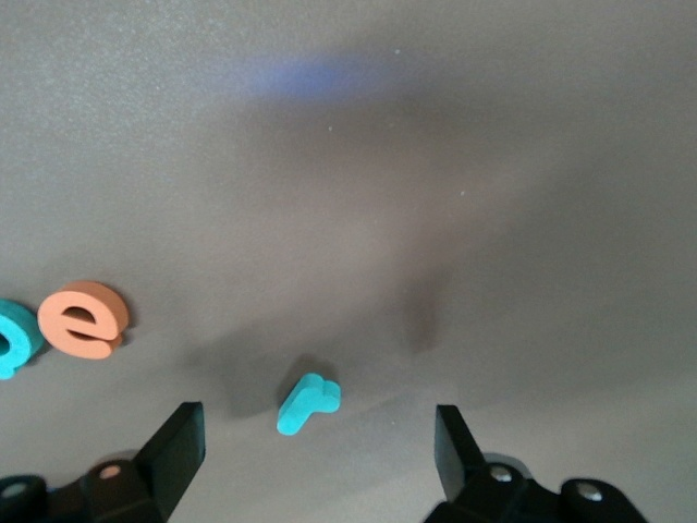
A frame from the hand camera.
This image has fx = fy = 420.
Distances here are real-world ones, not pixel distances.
Query: Straight-line distance, point (555, 276) to point (144, 427)?
Result: 16.7 centimeters
Query: please estimate depth for point (555, 276)
Result: 14.8 centimeters
Query: Give me the depth of point (630, 368).
Result: 16.5 centimeters
Query: Quick check: how far is point (484, 199) from point (630, 368)?
Result: 9.6 centimeters
Query: Based on this photo, what's the distance between point (109, 292) and point (163, 89)?
Result: 6.9 centimeters
Query: Which lies at a shorter distance from the camera: point (246, 354) or point (163, 89)?
Result: point (163, 89)
Query: In this picture, how far from the camera is point (484, 199)?
Result: 13.6 centimeters
